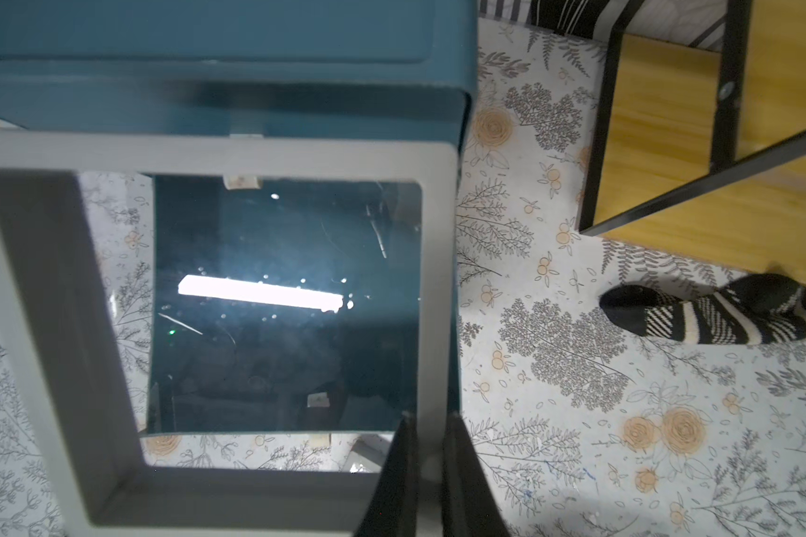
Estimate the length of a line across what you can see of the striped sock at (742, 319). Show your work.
Actual span ≈ 6.3 cm
Opposite edges: (741, 277), (743, 344)
Span in pixels = √((743 − 741)² + (344 − 277)²) = 67 px
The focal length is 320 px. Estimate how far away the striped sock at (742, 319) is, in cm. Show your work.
Distance from the camera = focal length × actual span ÷ span in pixels = 320 × 6.3 ÷ 67 = 30.1 cm
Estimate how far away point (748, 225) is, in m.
0.301
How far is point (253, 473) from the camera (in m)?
0.108
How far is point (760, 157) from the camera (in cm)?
12.6
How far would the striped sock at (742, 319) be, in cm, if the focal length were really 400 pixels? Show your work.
Distance from the camera = focal length × actual span ÷ span in pixels = 400 × 6.3 ÷ 67 = 37.6 cm
